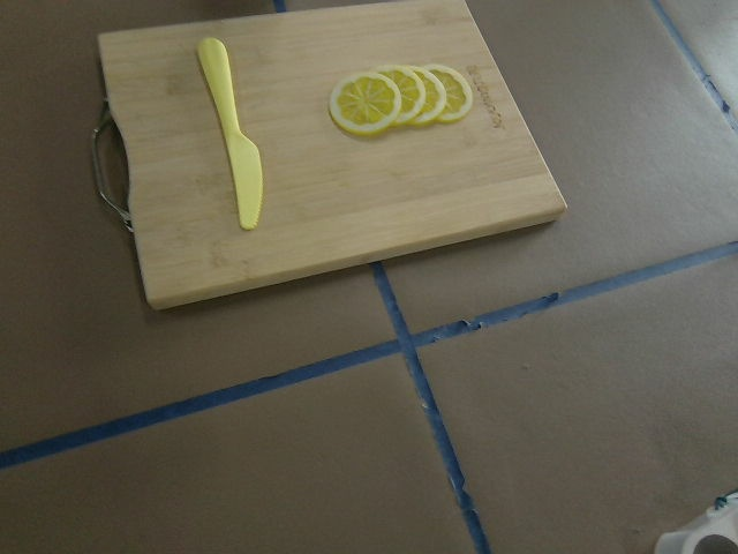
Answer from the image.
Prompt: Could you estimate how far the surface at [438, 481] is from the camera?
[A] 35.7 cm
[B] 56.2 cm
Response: A

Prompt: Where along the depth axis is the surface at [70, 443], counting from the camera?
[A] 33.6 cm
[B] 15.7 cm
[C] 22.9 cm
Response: A

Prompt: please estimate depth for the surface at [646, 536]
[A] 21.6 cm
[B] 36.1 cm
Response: B

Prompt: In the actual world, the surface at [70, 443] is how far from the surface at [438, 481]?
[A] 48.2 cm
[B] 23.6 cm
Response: B

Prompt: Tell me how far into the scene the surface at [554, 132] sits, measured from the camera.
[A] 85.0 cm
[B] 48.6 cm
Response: B

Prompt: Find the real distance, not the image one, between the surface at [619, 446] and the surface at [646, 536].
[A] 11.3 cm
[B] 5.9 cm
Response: B

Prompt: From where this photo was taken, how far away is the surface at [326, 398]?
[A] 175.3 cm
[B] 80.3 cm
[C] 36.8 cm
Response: C

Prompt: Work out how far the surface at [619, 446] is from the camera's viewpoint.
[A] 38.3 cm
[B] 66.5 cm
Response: A

